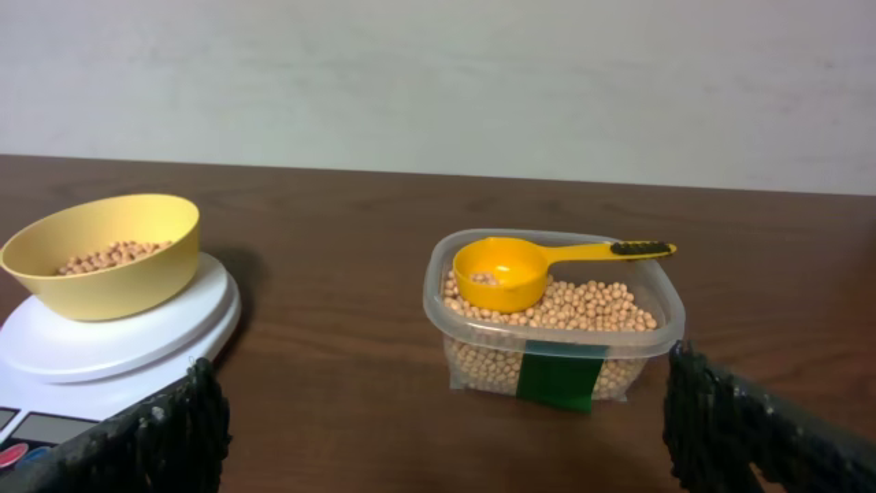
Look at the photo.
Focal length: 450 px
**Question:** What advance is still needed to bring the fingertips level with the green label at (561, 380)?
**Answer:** about 14 cm

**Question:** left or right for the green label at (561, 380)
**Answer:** right

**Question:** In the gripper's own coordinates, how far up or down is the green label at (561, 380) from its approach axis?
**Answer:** down 12 cm

